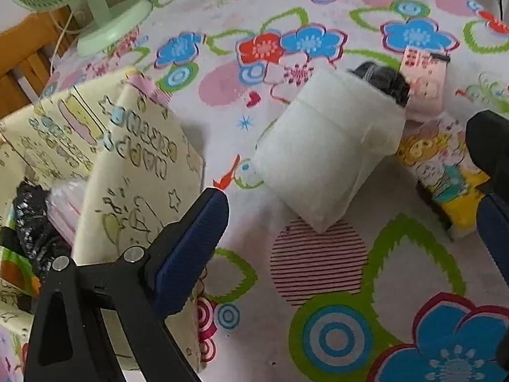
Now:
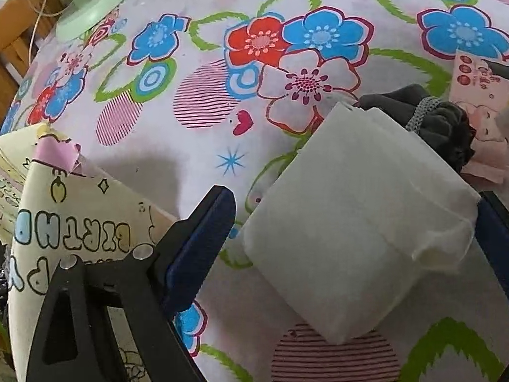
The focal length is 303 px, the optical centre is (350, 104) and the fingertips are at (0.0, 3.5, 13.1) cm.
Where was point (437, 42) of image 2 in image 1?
[393, 43]
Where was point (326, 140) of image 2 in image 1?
[309, 88]
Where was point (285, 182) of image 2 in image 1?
[284, 118]
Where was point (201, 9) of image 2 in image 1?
[214, 27]
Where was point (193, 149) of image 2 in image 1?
[215, 119]
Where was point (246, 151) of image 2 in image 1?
[255, 116]
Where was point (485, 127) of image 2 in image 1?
[424, 91]
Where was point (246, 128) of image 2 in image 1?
[255, 102]
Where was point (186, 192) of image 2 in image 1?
[211, 146]
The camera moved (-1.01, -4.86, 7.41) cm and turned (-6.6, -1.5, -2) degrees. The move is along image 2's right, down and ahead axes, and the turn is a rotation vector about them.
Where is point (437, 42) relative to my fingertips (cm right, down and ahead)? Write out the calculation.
Same point in image 1: (393, 43)
Lens distortion: small
Without the rotation = (393, 43) rotated by (6.6, 1.5, 2) degrees = (405, 7)
Shift in y = 7 - 42 = -35 px
Pixels from centre = 7 - 104 = -97 px
Depth = (focal length · move down - pixels from centre · move ahead) / shift = (303 · (-4.86) - (-97) · 7.41) / (-35) = (-1472.58 - (-718.77)) / (-35) = -753.81 / (-35) = 21.5 cm
Right of the camera ≈ 6.4 cm
Down from the camera ≈ -4.6 cm
From the fingertips = (right, down, depth) - fingertips = (6.4, -4.6, 21.5) - (0.0, 3.5, 13.1) = (6.4, -8.1, 8.4) cm
Between the fingers? no
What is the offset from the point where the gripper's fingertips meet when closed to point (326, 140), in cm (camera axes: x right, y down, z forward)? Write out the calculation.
Same point in image 1: (309, 88)
Lens distortion: small
Without the rotation = (309, 88) rotated by (6.6, 1.5, 2) degrees = (318, 51)
Shift in y = 51 - 140 = -89 px
Pixels from centre = 51 - 104 = -53 px
Depth = (focal length · move down - pixels from centre · move ahead) / shift = (303 · (-4.86) - (-53) · 7.41) / (-89) = (-1472.58 - (-392.73)) / (-89) = -1079.85 / (-89) = 12.1 cm
Right of the camera = (x - centre x) · depth / focal length = (326 - 350) · 12.1 / 303 = -1.0 cm
Down from the camera = (y - centre y) · depth / focal length = (140 - 104) · 12.1 / 303 = 1.4 cm
From the fingertips = (right, down, depth) - fingertips = (-1.0, 1.4, 12.1) - (0.0, 3.5, 13.1) = (-1.0, -2.1, -1.0) cm
Between the fingers? no
